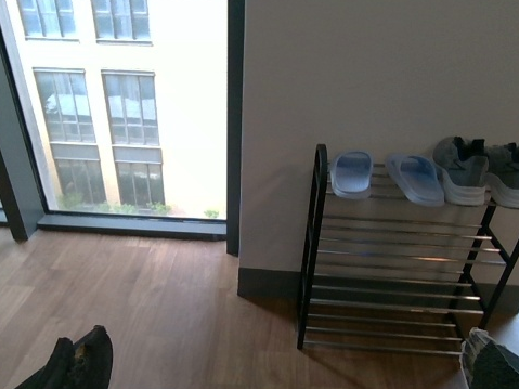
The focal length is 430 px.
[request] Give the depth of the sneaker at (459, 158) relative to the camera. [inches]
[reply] The sneaker at (459, 158) sits about 35.5 inches away.
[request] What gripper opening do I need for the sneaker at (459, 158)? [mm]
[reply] 90 millimetres, roughly.
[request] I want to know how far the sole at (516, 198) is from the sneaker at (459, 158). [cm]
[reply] Looks like 13.8 centimetres.
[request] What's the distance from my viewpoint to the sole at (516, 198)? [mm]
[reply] Around 832 millimetres.
